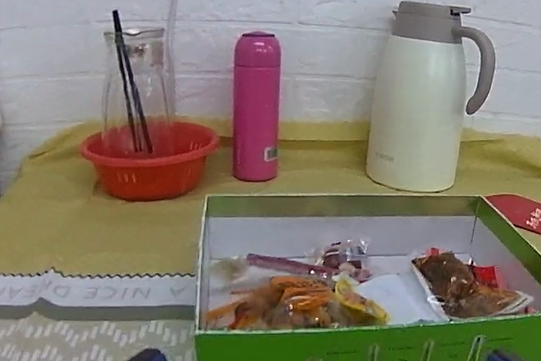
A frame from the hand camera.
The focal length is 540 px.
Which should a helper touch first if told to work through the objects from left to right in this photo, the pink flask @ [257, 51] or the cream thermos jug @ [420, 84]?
the pink flask
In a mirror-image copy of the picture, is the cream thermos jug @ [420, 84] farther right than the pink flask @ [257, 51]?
no
